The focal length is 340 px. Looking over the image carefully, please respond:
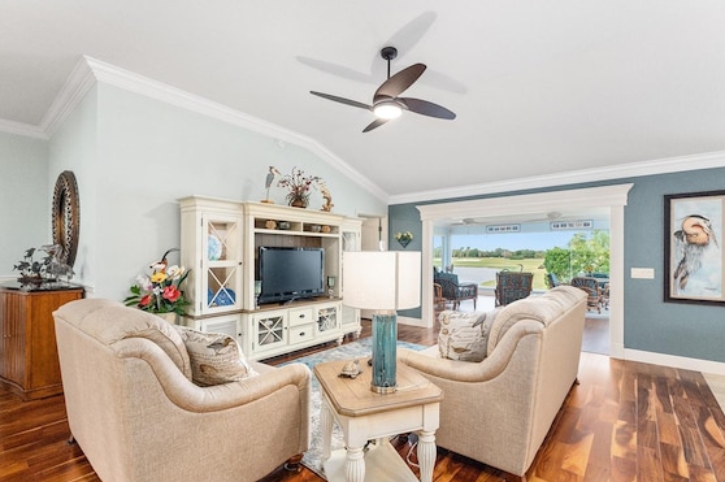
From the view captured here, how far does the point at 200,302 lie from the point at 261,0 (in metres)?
2.66

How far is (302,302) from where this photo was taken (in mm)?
4464

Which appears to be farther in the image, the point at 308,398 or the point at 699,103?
the point at 699,103

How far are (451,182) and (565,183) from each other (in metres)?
1.63

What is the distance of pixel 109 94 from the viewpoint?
10.7 ft

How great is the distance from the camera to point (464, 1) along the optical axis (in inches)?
88.8

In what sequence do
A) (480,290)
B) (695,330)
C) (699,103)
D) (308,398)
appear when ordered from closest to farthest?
(308,398)
(699,103)
(695,330)
(480,290)

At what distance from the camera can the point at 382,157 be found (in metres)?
5.13

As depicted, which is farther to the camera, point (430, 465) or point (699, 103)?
point (699, 103)

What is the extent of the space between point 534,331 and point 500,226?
943 centimetres

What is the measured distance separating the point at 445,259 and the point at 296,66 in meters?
9.23

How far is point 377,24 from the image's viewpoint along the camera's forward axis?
2497mm

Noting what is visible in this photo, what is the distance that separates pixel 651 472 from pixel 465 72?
3.17 meters

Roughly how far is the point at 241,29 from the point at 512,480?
3.51 meters

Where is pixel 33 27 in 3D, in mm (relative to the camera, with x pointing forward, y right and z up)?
(2699, -2428, 1568)

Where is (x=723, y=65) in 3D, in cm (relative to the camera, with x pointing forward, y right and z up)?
(257, 276, 134)

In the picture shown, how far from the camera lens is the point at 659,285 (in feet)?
13.1

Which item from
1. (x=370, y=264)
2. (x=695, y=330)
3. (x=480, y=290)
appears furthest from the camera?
(x=480, y=290)

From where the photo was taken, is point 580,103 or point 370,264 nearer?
point 370,264

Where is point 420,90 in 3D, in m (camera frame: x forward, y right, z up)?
(3.38, 0.57, 1.46)

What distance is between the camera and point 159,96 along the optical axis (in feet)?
11.7

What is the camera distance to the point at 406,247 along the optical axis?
20.7 feet

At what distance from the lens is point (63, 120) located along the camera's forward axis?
397 cm
